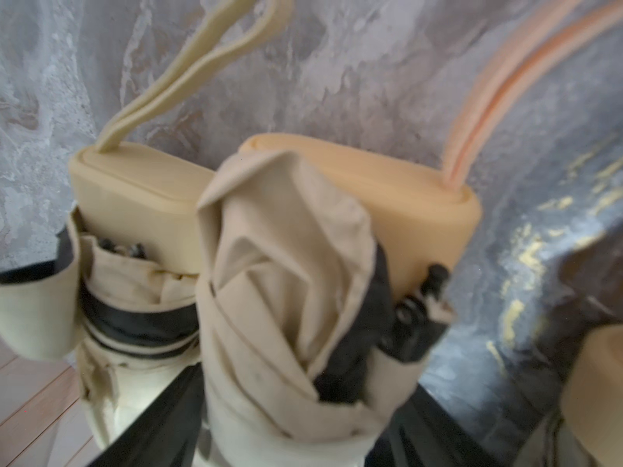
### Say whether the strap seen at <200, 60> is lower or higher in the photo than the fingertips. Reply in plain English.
The strap seen at <200, 60> is higher in the photo.

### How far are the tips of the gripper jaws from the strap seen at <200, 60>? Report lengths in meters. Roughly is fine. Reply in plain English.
The separation between the fingertips and the strap seen at <200, 60> measures 0.10 meters.

